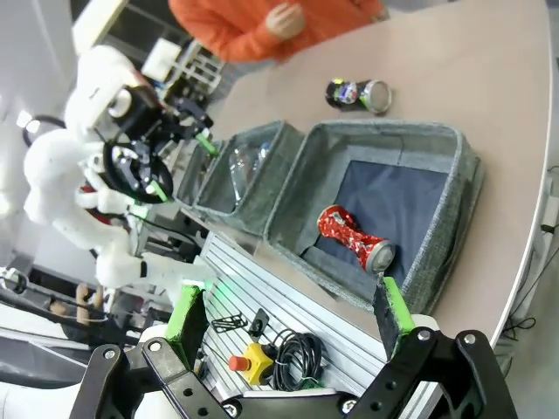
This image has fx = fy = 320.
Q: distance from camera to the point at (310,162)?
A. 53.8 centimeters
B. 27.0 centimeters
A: A. 53.8 centimeters
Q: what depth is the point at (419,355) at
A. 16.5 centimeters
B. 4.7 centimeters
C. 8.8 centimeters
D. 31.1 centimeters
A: C. 8.8 centimeters
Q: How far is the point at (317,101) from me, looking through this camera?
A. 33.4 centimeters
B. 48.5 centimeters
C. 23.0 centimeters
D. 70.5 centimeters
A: D. 70.5 centimeters
